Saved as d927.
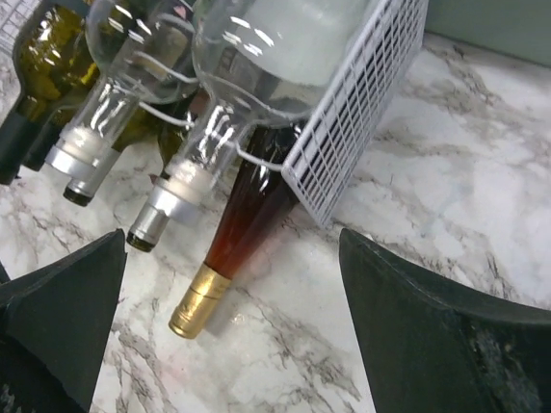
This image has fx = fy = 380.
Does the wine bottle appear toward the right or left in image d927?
left
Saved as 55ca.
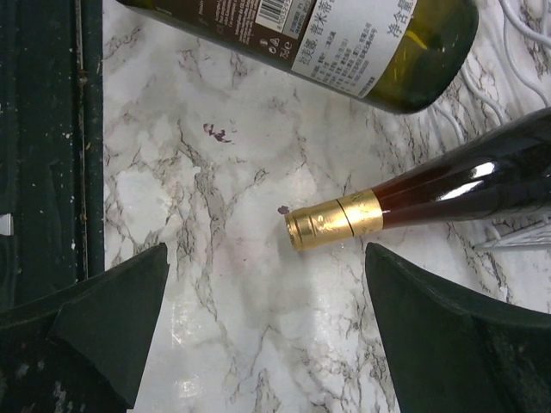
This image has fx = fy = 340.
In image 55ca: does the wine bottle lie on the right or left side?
right
